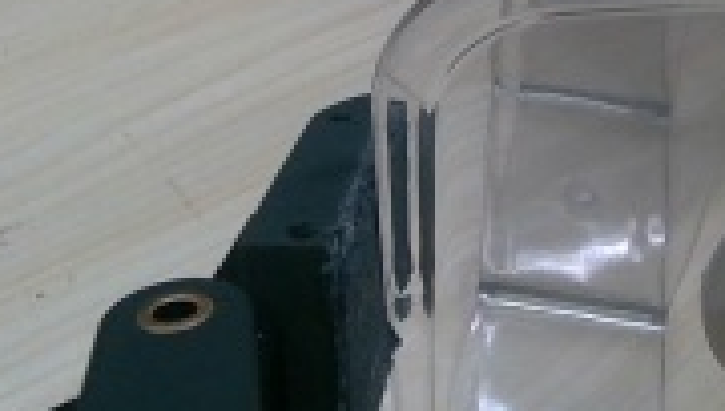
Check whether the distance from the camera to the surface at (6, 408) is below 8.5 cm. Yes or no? No.
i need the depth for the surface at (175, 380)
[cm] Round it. 7 cm.
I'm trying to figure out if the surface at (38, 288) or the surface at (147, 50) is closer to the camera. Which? The surface at (38, 288).
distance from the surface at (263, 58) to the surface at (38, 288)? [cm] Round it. 10 cm.
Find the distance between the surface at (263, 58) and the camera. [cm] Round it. 30 cm.
